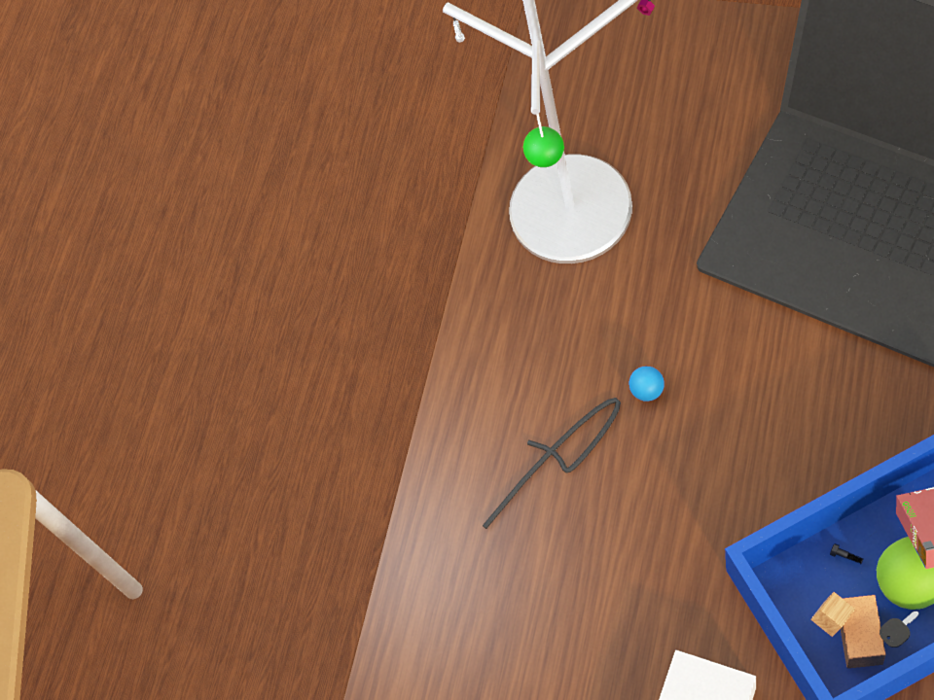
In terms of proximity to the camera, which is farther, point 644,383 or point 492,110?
point 492,110

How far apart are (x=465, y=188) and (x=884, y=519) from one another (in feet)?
3.936

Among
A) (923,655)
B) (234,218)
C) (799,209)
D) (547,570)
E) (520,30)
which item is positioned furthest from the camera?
(234,218)

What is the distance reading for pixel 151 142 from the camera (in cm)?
293.5

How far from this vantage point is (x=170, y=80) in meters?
2.988

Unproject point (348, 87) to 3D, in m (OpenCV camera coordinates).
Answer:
(-0.210, -0.466, 2.918)

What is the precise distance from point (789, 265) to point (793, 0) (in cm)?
107.7

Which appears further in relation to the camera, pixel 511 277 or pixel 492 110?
pixel 492 110

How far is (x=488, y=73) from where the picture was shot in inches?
113.53

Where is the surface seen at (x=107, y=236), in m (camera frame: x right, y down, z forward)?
(-0.627, -0.198, 2.863)

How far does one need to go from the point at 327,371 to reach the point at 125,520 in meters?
0.401

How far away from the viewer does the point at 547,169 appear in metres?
2.024

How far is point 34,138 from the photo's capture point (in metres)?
2.980

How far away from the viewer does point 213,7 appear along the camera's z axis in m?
3.045

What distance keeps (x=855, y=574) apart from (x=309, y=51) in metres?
1.599

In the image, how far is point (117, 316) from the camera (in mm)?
2790

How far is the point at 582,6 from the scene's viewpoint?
2138 millimetres
